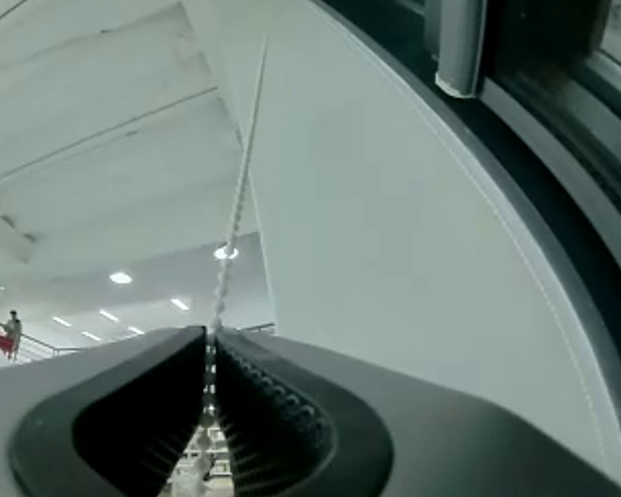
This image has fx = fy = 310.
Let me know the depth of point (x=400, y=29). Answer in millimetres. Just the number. 403
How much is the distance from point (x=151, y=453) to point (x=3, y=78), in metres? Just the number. 1.595
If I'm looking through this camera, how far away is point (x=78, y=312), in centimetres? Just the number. 437.2
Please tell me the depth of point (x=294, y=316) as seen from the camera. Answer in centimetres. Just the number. 25.2
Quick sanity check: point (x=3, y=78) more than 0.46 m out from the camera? yes
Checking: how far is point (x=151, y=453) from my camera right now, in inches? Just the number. 3.0
